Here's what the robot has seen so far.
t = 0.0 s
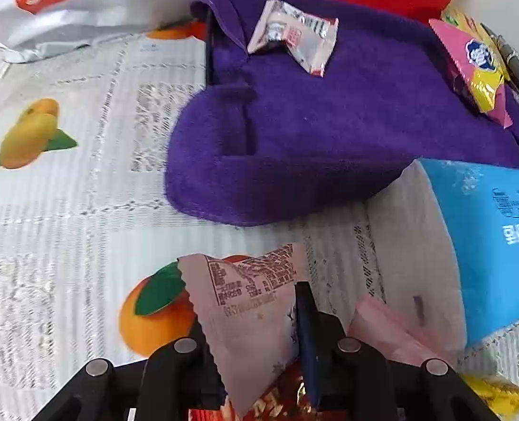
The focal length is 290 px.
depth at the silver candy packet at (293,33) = 7.7 inches.
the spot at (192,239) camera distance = 5.7 inches.
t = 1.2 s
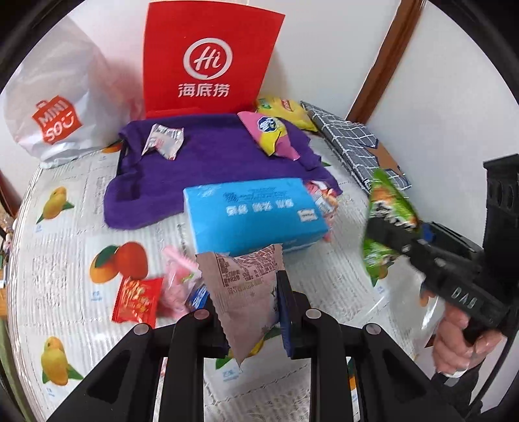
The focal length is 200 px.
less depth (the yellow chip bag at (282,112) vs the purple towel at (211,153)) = The purple towel.
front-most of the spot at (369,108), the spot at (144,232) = The spot at (144,232).
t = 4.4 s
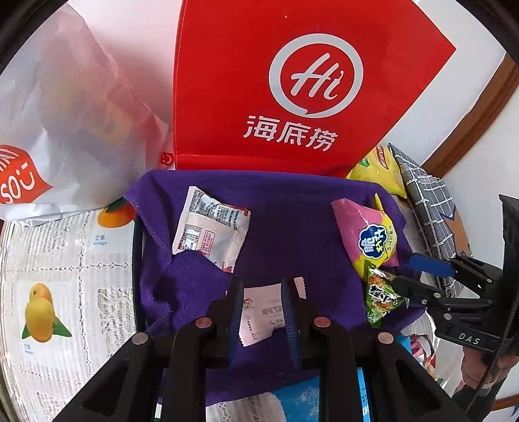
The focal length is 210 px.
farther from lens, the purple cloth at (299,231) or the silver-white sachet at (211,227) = The purple cloth.
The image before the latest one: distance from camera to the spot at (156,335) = 2.6 inches.
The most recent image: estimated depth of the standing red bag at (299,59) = 5.0 inches.
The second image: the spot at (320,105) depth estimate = 21.5 inches.
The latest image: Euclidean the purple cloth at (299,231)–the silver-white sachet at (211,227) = 4.2 inches.
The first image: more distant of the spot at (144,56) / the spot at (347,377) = The spot at (144,56).
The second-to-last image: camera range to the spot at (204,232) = 7.1 inches.
